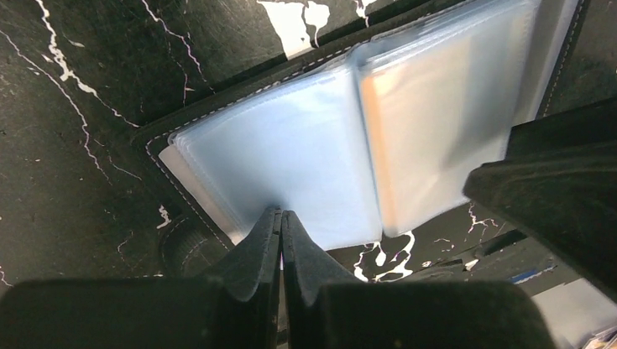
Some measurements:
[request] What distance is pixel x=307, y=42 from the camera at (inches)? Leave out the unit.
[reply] 4.3
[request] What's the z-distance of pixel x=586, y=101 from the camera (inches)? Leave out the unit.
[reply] 7.0
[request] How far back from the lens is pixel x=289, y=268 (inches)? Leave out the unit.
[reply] 3.6
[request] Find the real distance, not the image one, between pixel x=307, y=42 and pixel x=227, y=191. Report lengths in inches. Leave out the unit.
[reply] 2.3
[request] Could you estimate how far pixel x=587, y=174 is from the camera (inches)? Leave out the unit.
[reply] 4.0
